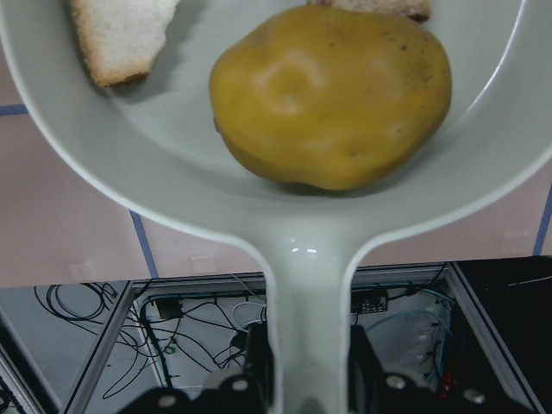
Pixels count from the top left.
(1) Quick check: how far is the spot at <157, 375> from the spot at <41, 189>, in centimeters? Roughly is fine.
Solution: 145 centimeters.
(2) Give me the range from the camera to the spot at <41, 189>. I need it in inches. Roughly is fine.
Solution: 18 inches.
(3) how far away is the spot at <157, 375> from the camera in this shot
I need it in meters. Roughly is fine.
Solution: 1.69 meters.
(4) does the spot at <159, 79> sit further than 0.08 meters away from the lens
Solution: Yes.
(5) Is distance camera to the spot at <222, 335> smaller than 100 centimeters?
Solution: No.
